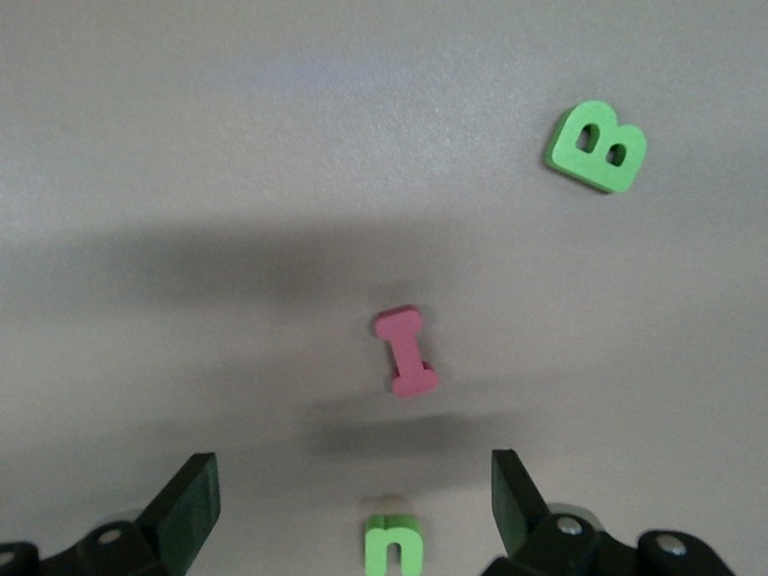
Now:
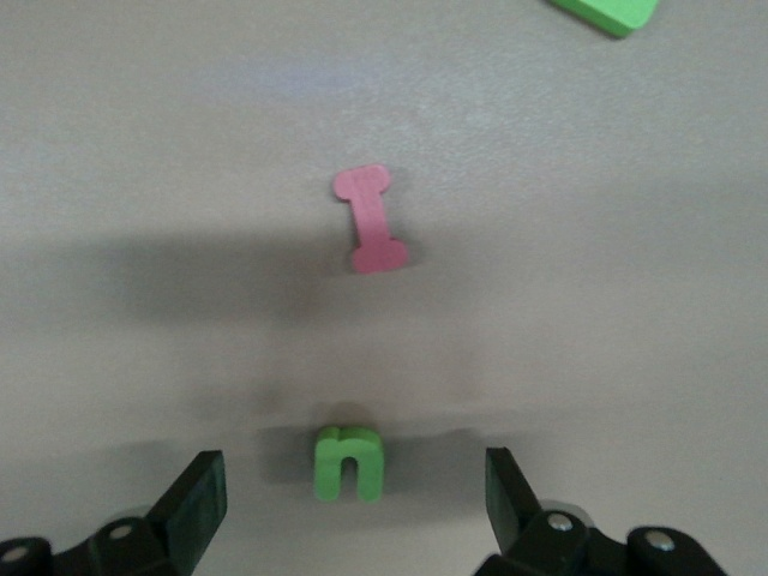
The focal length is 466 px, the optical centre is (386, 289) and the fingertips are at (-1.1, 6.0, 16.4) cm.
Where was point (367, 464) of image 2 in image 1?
[409, 548]
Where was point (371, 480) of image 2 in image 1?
[412, 561]
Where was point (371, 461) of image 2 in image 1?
[412, 545]
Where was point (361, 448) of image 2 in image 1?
[403, 535]
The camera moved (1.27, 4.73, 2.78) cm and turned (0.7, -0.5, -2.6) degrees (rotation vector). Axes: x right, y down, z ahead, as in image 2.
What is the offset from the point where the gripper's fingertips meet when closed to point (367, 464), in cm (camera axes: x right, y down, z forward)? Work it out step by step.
Match in image 1: (409, 548)
Lens distortion: small
With the camera's turn undone = (409, 548) rotated by (-0.7, 0.5, 2.6) degrees = (401, 556)
Disparity in y = 556 - 464 = 92 px
Pixels from centre = 556 - 289 = 267 px
Depth = (focal length × move down - pixels from centre × move ahead) / disparity = (466 × 4.73 - 267 × 2.78) / 92 = (2204.18 - 742.26) / 92 = 1461.92 / 92 = 15.9 cm
Right of the camera = (x - centre x) × depth / focal length = (367 - 386) × 15.9 / 466 = -0.6 cm
Down from the camera = (y - centre y) × depth / focal length = (464 - 289) × 15.9 / 466 = 6.0 cm
Offset = (right, down, depth) - fingertips = (-0.6, 6.0, 15.9) - (-1.1, 6.0, 16.4) = (0.5, 0.0, -0.5) cm
Between the fingers? yes
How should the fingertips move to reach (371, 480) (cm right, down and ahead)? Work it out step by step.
Match in image 1: (412, 561)
Lens distortion: small
With the camera's turn undone = (412, 561) rotated by (-0.7, 0.5, 2.6) degrees = (404, 570)
Disparity in y = 570 - 480 = 90 px
Pixels from centre = 570 - 289 = 281 px
Depth = (focal length × move down - pixels from centre × move ahead) / disparity = (466 × 4.73 - 281 × 2.78) / 90 = (2204.18 - 781.18) / 90 = 1423 / 90 = 15.8 cm
Right of the camera = (x - centre x) × depth / focal length = (371 - 386) × 15.8 / 466 = -0.5 cm
Down from the camera = (y - centre y) × depth / focal length = (480 - 289) × 15.8 / 466 = 6.5 cm
Offset = (right, down, depth) - fingertips = (-0.5, 6.5, 15.8) - (-1.1, 6.0, 16.4) = (0.6, 0.5, -0.6) cm
Between the fingers? yes
